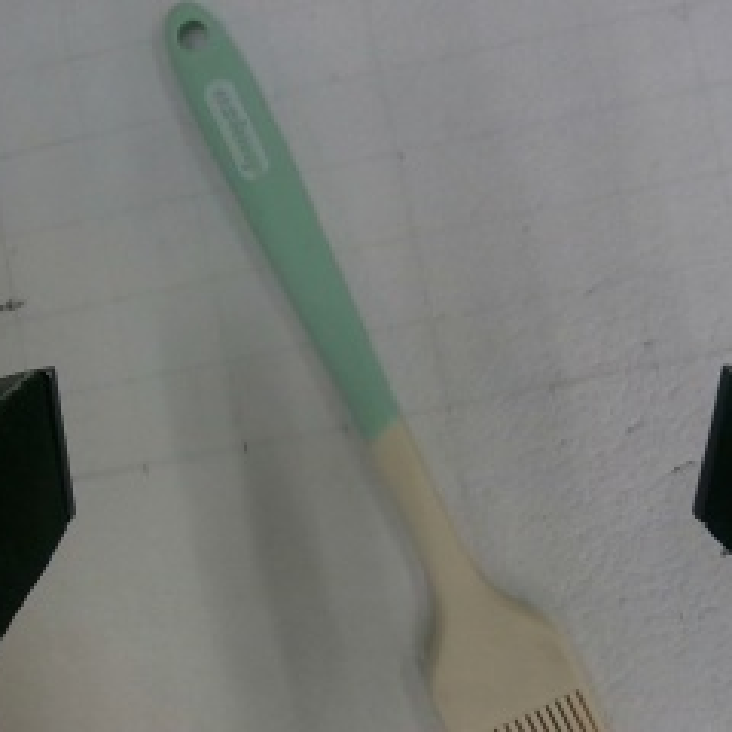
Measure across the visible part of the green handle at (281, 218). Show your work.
Actual size ≈ 1.3 cm
Opposite edges: (258, 230), (310, 204)
Apparent size = √((310 − 258)² + (230 − 204)²) = 58 px
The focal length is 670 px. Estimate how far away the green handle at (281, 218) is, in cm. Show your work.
Distance = focal length × actual size ÷ apparent size = 670 × 1.3 ÷ 58 = 15.0 cm
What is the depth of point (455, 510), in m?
0.15
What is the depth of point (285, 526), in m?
0.15
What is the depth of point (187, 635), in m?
0.15
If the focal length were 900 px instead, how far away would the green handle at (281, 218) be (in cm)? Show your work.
Distance = focal length × actual size ÷ apparent size = 900 × 1.3 ÷ 58 = 20.2 cm
